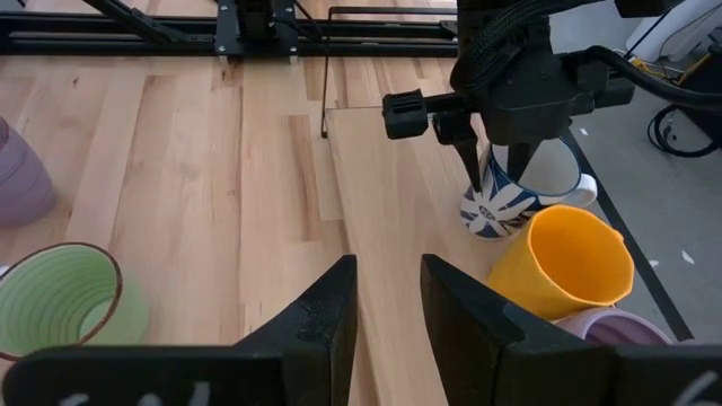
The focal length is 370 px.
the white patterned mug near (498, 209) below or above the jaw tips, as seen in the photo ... Above
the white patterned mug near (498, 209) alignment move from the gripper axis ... 12.1 centimeters to the right, 6.9 centimeters down
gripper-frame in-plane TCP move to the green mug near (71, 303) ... 26.5 centimeters to the left, 13.9 centimeters down
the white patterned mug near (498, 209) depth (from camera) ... 34.7 centimeters
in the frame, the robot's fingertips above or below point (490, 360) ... Above
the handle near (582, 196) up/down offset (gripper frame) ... 5.3 centimeters down
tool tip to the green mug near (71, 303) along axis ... 17.5 centimeters
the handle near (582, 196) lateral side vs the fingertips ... Right
